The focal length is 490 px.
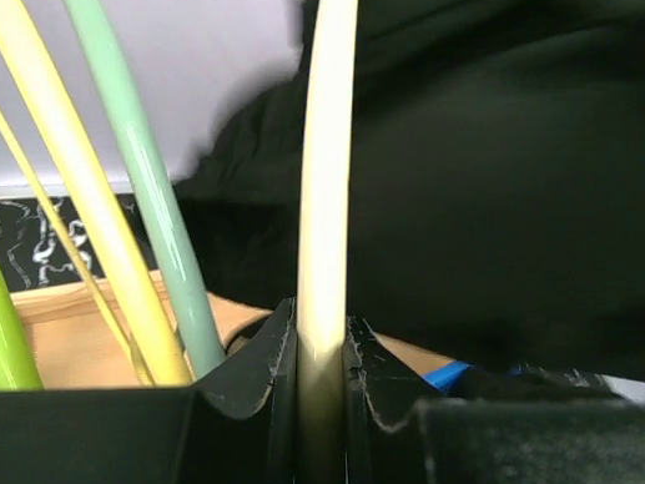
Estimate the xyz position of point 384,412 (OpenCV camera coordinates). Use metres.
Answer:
(0.009, 0.025, 0.070)

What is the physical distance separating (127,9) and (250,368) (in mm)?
570

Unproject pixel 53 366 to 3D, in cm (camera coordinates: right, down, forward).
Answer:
(-30.0, 13.8, 53.7)

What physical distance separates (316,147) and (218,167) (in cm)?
12.7

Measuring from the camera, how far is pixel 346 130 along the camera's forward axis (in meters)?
0.127

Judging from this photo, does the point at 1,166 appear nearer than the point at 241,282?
No

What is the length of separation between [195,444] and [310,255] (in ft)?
0.259

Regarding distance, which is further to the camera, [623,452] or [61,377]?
[61,377]

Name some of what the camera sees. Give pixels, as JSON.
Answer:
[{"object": "cream hanger", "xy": [327, 139]}]

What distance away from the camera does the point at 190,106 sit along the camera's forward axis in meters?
0.670

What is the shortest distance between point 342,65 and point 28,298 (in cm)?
53.3

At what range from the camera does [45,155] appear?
0.661 meters

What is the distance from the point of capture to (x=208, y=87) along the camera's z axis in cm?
65.6

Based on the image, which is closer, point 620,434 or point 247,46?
point 620,434

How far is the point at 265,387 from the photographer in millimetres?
83

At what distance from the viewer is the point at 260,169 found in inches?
8.67

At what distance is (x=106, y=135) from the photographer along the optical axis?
657 mm

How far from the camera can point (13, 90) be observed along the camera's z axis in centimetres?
57.4
